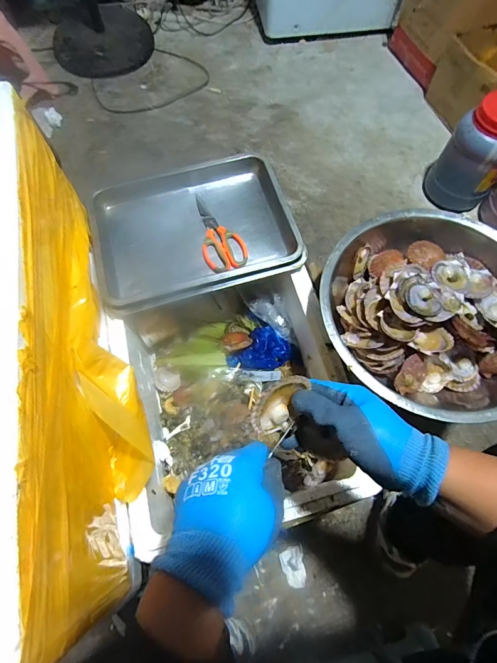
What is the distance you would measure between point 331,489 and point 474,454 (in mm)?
276

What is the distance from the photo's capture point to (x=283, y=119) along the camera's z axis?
1.274 meters

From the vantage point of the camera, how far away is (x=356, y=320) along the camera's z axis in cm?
63.4

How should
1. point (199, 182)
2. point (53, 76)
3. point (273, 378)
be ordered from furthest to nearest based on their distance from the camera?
point (53, 76), point (199, 182), point (273, 378)

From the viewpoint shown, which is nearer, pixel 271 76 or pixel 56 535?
pixel 56 535

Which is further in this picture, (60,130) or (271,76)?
(271,76)

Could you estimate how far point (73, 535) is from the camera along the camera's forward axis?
361 millimetres

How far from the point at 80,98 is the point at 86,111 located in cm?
7.0

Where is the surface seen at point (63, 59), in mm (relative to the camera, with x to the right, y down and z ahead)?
(-701, -1032, 1366)

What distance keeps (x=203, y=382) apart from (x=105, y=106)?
3.689 feet

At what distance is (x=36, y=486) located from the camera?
31.6cm

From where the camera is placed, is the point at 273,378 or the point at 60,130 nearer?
the point at 273,378

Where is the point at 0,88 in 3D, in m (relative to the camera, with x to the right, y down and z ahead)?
(-0.327, -0.321, 0.476)

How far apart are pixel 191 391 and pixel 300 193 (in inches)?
28.87

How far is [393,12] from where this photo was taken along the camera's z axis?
4.597ft

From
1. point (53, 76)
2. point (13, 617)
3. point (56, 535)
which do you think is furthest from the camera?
point (53, 76)

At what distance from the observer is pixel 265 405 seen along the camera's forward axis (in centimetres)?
36.9

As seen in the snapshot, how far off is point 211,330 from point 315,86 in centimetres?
114.0

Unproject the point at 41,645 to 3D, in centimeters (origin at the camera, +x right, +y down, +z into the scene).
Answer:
(-16.0, 24.3, 27.8)

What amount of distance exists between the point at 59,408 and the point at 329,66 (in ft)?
5.379

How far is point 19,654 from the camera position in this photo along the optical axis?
0.832 ft

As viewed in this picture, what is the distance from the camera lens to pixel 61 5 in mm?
1492

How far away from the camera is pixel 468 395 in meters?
0.615
